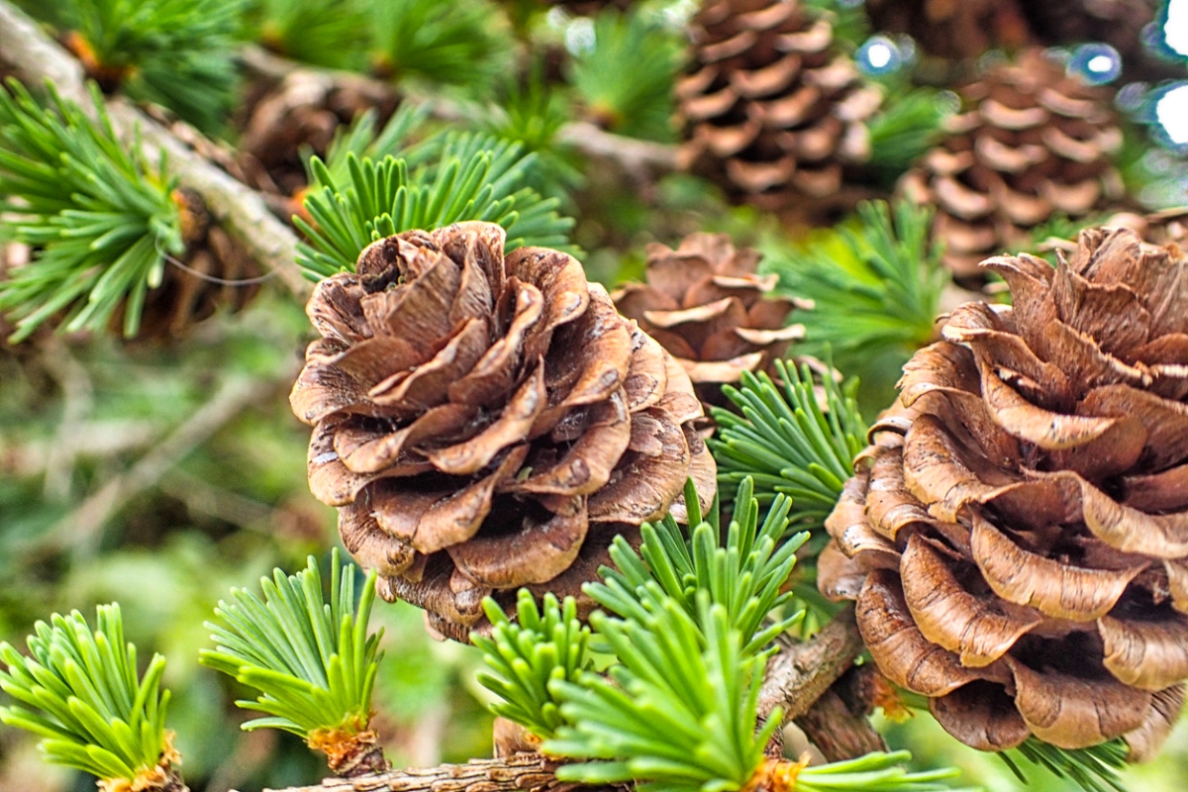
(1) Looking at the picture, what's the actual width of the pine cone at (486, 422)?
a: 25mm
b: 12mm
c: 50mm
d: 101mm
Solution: a: 25mm
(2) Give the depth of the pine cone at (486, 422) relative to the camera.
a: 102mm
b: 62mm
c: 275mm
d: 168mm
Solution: b: 62mm
